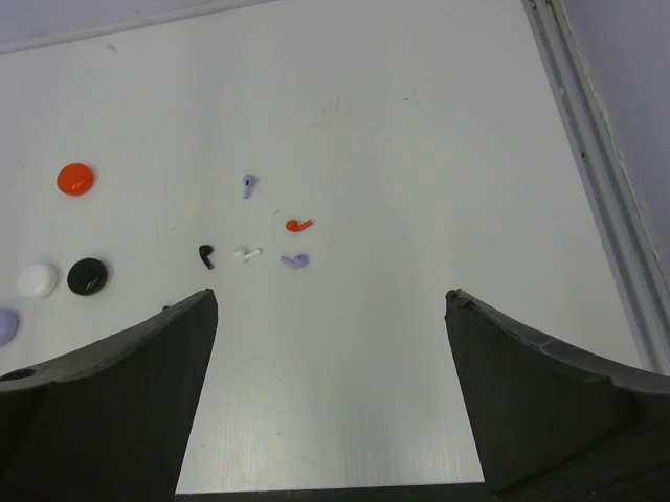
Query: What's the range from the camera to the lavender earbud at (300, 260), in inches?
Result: About 18.9 in
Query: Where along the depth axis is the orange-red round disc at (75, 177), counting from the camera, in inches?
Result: About 22.4 in
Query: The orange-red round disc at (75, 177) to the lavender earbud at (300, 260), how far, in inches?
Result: About 14.0 in
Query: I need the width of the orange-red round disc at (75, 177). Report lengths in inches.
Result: About 2.0 in
